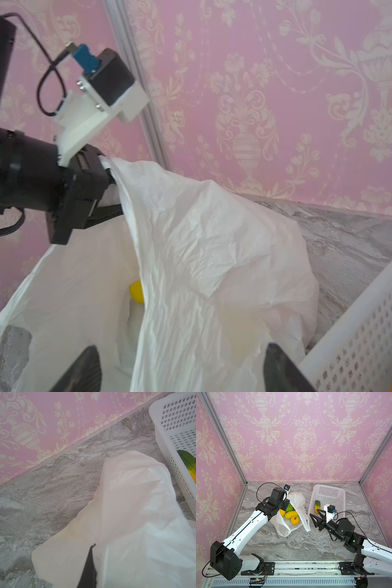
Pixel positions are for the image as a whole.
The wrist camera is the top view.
| the white perforated basket @ x=376, y=325 horizontal side vs hand | right |
| fingertip approach offset of the white perforated basket @ x=376, y=325 | 132mm |
